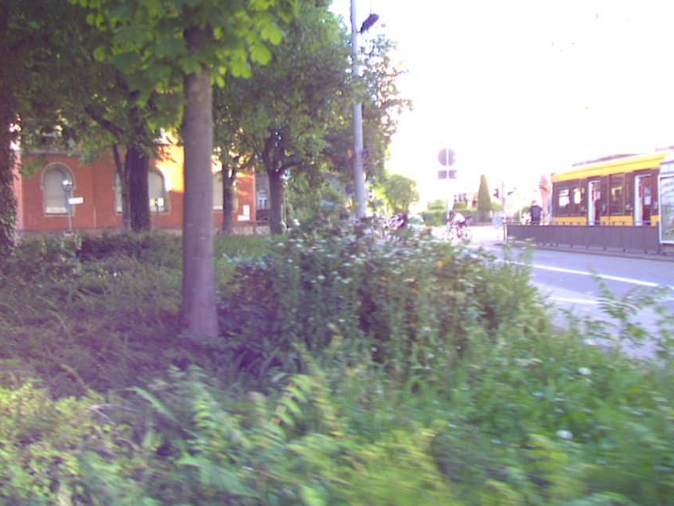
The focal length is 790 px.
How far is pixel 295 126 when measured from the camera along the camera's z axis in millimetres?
14679

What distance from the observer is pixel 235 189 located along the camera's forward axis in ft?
161

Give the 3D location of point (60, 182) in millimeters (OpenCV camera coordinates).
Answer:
(-14888, -3674, 41475)

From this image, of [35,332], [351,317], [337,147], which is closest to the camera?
[351,317]

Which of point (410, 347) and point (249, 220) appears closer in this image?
point (410, 347)

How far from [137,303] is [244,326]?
1.59 meters

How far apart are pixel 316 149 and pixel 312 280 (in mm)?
19085

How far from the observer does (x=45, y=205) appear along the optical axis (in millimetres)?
40739

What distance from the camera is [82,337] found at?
643 cm

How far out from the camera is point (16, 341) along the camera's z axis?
234 inches

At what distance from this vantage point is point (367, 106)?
48.8 feet

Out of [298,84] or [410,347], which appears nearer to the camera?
[410,347]

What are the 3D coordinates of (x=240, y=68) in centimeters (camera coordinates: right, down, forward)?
(-75, -138, 602)

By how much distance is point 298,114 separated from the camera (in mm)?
14070

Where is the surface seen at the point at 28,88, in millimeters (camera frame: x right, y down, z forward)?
(-5056, -2620, 12575)

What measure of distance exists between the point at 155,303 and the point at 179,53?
2.72 meters

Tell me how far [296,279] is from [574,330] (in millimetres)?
2310

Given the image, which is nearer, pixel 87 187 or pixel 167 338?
pixel 167 338

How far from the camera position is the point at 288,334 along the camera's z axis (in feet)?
19.5

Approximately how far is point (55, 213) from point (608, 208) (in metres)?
27.4

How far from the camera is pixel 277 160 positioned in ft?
97.7

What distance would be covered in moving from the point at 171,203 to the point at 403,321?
1667 inches

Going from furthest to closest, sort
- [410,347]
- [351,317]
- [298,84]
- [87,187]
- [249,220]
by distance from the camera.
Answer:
1. [249,220]
2. [87,187]
3. [298,84]
4. [410,347]
5. [351,317]
